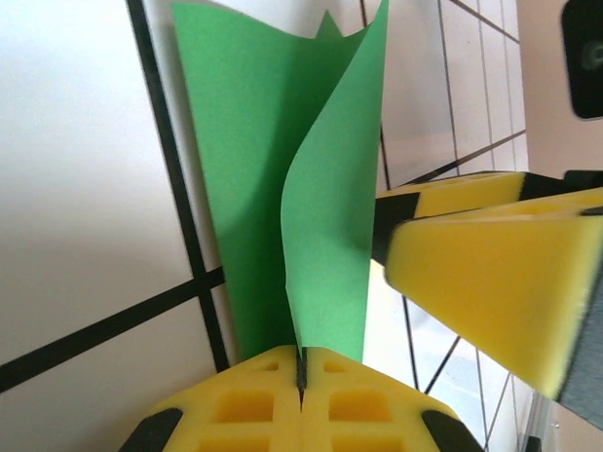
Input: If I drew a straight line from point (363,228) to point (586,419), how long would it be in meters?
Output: 0.065
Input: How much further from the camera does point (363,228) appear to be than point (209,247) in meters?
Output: 0.027
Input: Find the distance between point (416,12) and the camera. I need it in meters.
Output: 0.193
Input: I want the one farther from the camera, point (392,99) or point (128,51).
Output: point (392,99)
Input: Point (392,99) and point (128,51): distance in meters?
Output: 0.120
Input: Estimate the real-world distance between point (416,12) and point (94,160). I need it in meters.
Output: 0.183
